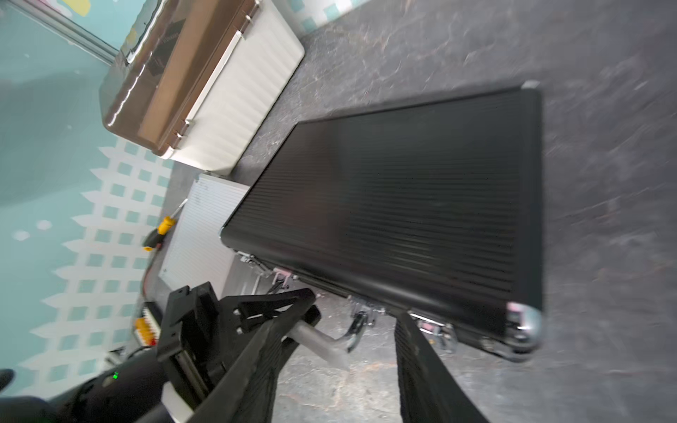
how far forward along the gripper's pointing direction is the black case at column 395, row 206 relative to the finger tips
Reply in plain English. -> It's 11.4 centimetres.
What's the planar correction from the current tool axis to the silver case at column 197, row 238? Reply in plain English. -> The gripper should go 24.8 centimetres to the left and 15.2 centimetres down.
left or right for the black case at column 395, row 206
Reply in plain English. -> The answer is right.
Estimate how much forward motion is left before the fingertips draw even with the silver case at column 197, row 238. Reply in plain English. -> Approx. 29.2 centimetres.
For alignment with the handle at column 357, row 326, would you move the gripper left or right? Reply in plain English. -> It's right for the handle at column 357, row 326.
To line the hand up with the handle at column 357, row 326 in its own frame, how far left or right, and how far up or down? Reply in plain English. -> To line the gripper up with the handle at column 357, row 326 in its own frame, it should move 1.6 centimetres to the right and 6.4 centimetres down.
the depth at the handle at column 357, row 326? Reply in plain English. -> Somewhere near 17.4 centimetres.
